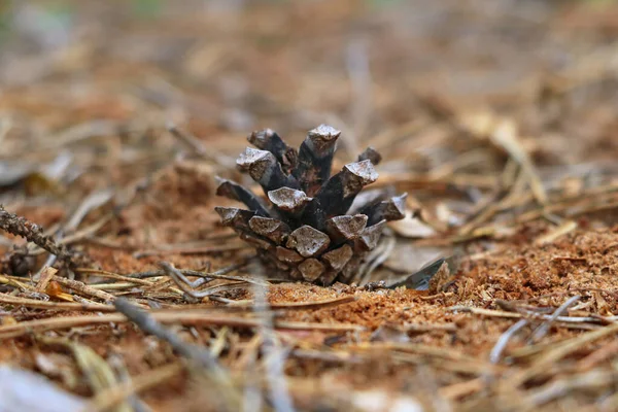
real distance the pine cone located at [308, 207] to the dry grass blade located at [552, 319] = 0.067 meters.
distance from camera to the dry grass blade located at [552, 319] = 0.188 meters.
camera range to the small stick located at [166, 335] = 0.173 meters.
spatial distance the small stick located at [166, 335] to pixel [65, 296] = 0.042 meters.
pixel [440, 247] range from camera = 0.247 meters.
depth excess of pixel [441, 185] over pixel [65, 296] = 0.088 meters.
